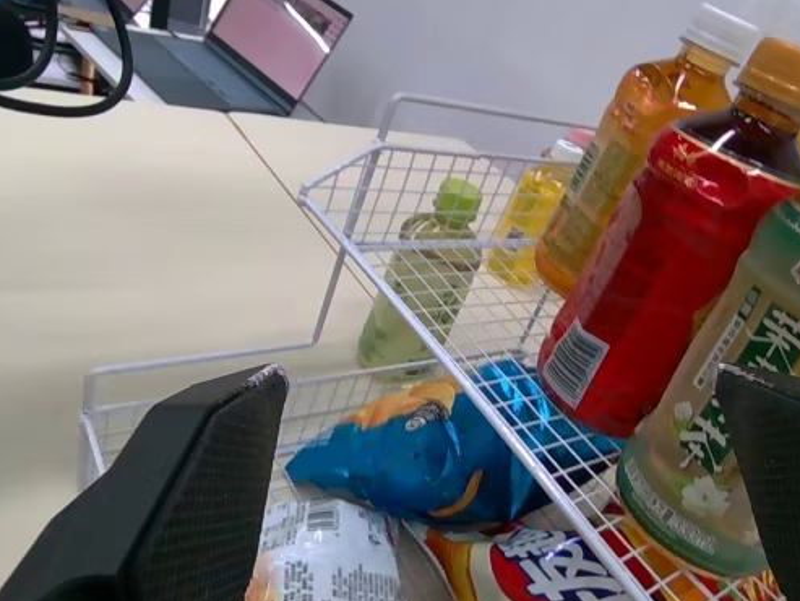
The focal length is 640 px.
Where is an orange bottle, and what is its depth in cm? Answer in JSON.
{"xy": [659, 91], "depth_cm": 28.8}
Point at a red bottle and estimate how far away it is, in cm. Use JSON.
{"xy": [721, 168], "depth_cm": 20.1}
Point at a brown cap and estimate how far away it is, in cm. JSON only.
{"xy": [782, 70], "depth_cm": 19.7}
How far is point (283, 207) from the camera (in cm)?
61.2
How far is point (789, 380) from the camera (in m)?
0.09
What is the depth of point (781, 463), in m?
0.09
